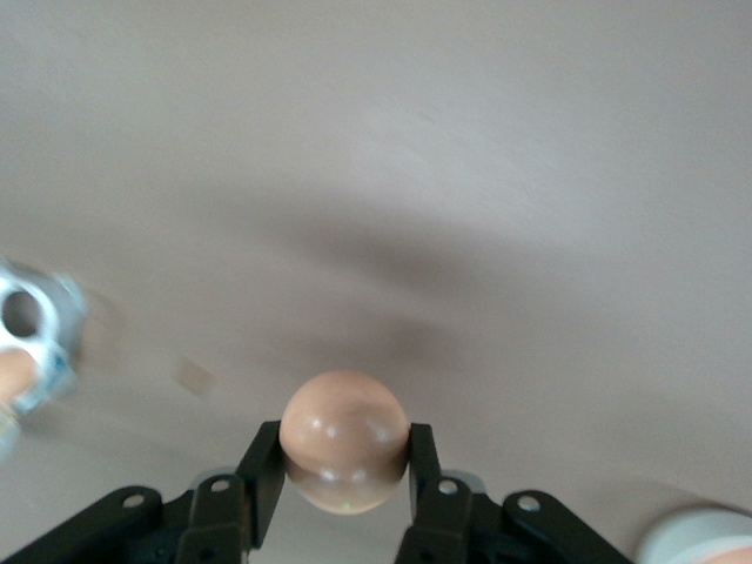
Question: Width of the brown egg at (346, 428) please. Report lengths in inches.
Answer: around 1.6 inches

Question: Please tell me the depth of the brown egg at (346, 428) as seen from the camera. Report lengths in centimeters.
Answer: around 13.6 centimeters

